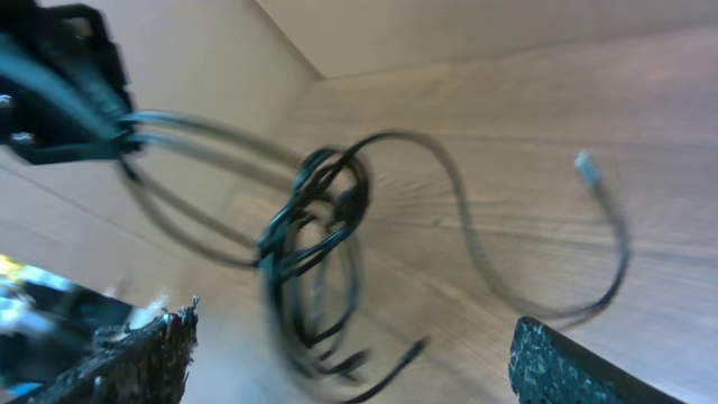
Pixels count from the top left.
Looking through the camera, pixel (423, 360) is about 38.7 cm away.
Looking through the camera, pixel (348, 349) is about 46.0 cm away.
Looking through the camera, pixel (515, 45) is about 55.3 cm away.
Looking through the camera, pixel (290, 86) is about 103.3 cm away.
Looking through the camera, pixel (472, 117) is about 53.9 cm away.
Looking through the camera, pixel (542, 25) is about 50.0 cm away.
